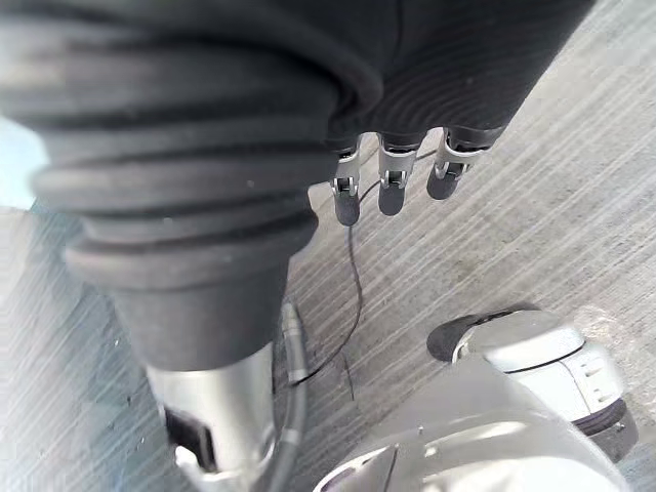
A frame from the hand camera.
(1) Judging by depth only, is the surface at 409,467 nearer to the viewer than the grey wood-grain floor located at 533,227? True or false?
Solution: True.
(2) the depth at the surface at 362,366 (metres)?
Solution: 0.678 m.
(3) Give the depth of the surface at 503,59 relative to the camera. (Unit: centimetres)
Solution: 7.1 cm.
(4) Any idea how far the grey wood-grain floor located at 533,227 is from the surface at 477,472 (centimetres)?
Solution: 54.4 cm.
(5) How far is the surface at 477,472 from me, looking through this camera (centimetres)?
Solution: 14.2 cm.
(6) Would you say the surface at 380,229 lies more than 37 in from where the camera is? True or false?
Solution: False.
